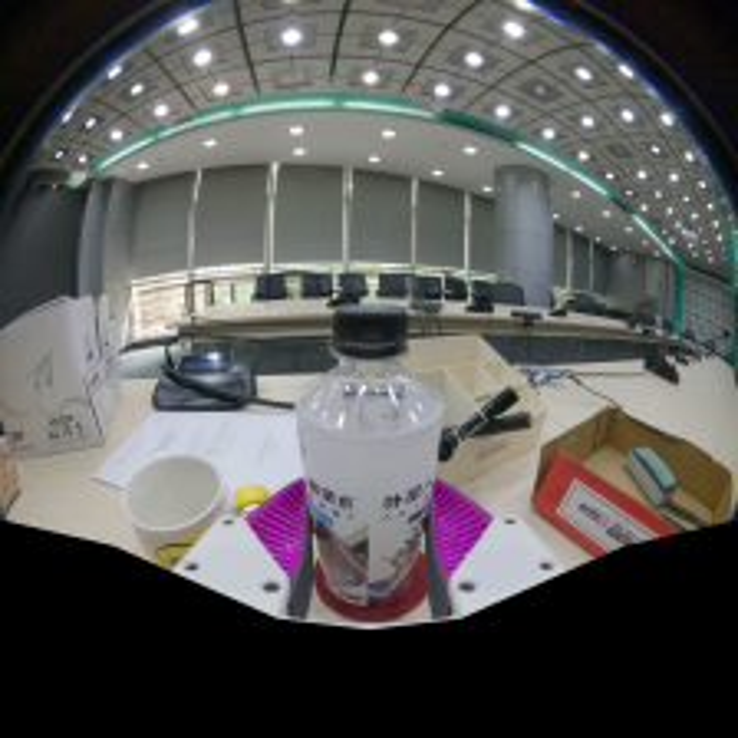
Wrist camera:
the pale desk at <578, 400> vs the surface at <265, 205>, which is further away surface at <265, 205>
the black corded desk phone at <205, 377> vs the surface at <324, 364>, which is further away surface at <324, 364>
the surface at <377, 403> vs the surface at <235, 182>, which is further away surface at <235, 182>
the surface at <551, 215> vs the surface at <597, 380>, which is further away surface at <551, 215>
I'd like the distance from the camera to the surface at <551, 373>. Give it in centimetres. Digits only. 59.7
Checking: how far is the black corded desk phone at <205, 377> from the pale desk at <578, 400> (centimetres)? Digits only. 73.4
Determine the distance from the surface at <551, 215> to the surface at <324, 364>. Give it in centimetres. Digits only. 427.8
